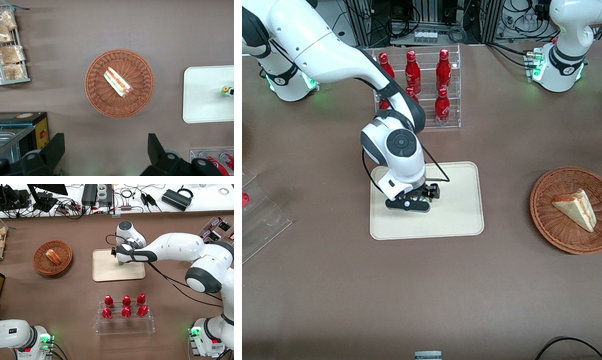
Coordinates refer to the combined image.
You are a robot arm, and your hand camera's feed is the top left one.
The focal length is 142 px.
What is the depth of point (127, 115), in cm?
58.6
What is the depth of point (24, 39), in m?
0.582
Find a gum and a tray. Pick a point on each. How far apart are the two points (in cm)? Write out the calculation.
Gum: at (227, 91), depth ≈ 59.9 cm
Tray: at (205, 95), depth ≈ 63.8 cm
Gap in the image plane ≈ 7.3 cm
Depth gap = 63.8 - 59.9 = 3.9 cm
Total distance = sqrt(gap in the image plane^2 + depth gap^2) = sqrt(7.3^2 + 3.9^2) = 8.3 cm
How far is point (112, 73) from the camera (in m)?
0.565
